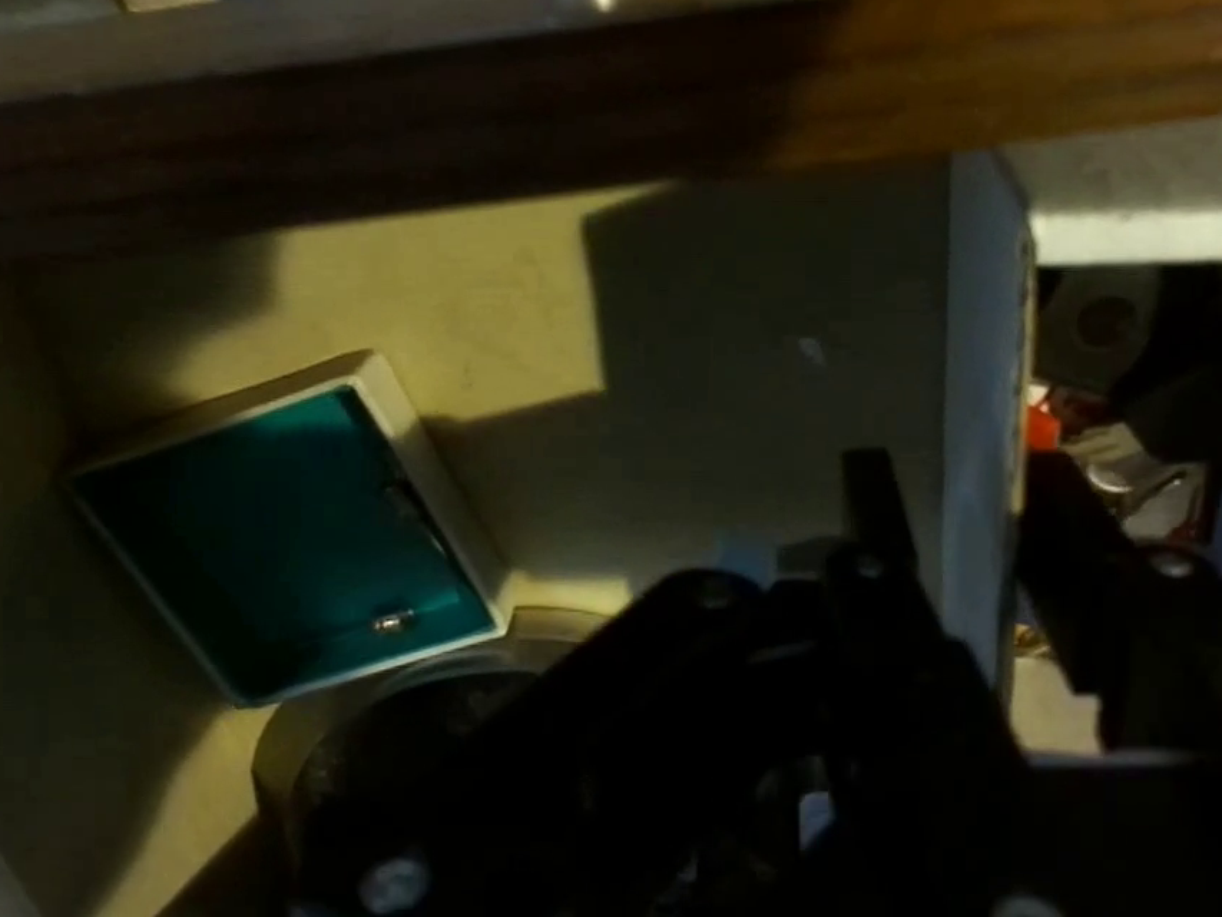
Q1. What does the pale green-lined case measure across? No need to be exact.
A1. about 3 inches

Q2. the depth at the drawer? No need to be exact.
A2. about 9 inches

